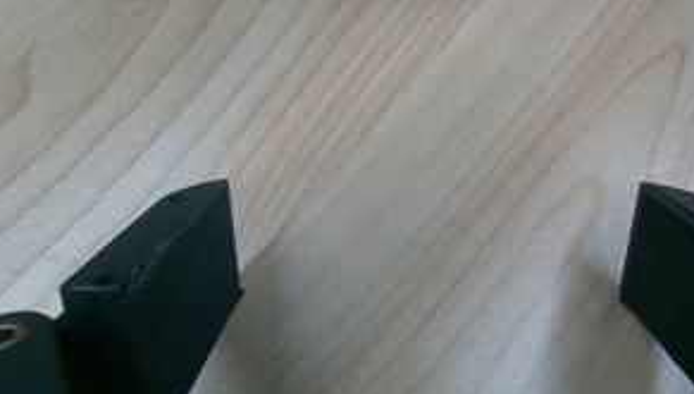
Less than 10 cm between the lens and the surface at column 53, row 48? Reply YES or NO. NO
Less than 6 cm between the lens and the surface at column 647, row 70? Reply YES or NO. NO
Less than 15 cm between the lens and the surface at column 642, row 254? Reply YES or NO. YES
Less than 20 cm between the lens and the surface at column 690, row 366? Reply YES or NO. YES
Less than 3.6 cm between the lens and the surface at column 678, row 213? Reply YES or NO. NO
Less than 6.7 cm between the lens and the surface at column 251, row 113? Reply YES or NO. NO
